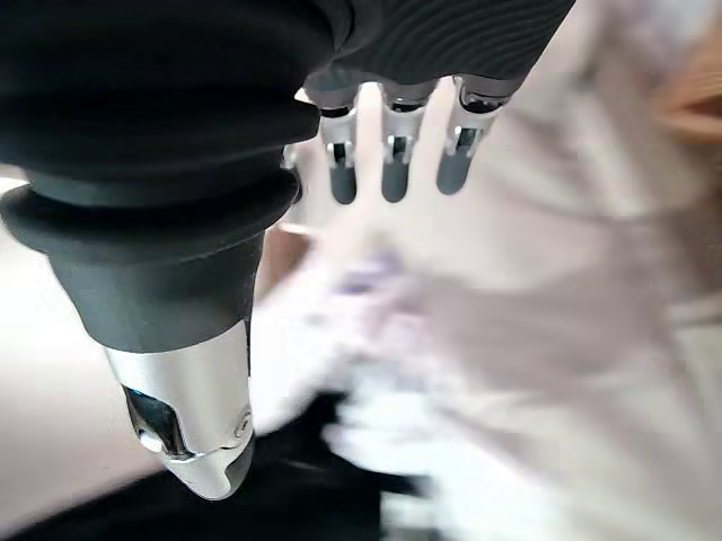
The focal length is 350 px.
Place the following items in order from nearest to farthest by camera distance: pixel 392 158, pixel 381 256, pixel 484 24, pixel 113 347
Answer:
pixel 113 347 → pixel 484 24 → pixel 392 158 → pixel 381 256

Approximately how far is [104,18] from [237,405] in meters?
0.071

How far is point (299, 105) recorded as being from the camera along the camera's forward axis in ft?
0.215

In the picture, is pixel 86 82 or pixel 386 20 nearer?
pixel 86 82

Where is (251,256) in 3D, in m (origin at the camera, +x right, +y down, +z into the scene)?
(-0.018, -0.006, 0.067)

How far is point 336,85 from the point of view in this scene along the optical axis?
117 mm

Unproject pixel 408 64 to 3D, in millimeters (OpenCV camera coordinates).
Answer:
(17, -60, 96)

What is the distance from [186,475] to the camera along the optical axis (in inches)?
3.27

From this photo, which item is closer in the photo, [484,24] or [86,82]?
[86,82]

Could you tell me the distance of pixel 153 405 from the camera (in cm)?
7.1

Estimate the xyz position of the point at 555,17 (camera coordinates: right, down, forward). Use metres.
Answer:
(0.053, -0.068, 0.089)

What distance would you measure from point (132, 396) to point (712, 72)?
2.293ft

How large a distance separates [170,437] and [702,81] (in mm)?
687

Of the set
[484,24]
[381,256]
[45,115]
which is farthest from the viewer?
[381,256]

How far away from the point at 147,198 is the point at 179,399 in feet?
0.137

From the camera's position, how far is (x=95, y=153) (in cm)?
4.2

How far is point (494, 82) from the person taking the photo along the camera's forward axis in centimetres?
11.3

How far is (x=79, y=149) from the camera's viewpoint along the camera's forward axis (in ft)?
0.137

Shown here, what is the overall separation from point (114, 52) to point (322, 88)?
0.290 ft

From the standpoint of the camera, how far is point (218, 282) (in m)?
0.061

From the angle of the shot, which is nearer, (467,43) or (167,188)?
(167,188)

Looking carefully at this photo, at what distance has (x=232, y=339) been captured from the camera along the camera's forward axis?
2.84 inches

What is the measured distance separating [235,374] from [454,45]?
9.7 cm
